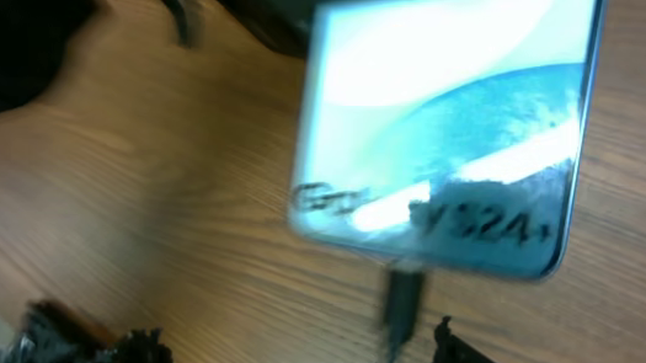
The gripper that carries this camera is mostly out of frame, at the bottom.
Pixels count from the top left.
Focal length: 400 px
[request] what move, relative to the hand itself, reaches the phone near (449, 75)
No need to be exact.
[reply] 4 cm to the right; 6 cm up; 5 cm forward
